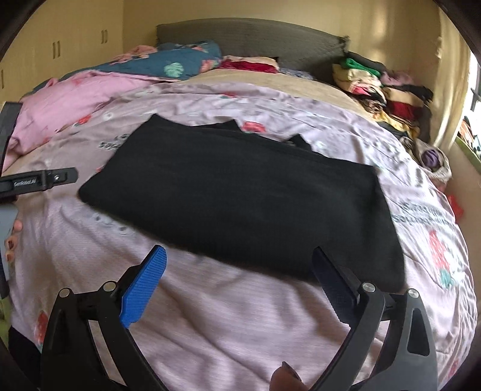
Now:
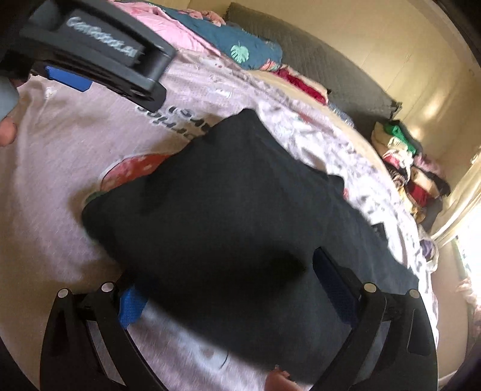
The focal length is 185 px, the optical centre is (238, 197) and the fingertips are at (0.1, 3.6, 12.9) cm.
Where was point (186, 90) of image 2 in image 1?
[125, 122]
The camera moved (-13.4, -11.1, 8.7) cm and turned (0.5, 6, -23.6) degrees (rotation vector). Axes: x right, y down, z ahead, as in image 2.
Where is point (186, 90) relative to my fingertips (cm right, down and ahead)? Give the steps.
In image 1: (125, 122)
Lens distortion: too large to triangulate
Estimated depth ~ 25.1 cm
Right of the camera ~ -8.4 cm
Down from the camera ~ -17.1 cm
From the fingertips = (right, down, depth) - fingertips = (-8.4, -17.1, 25.1) - (0.1, 3.6, 12.9) = (-8.5, -20.7, 12.2) cm
Between the fingers? no
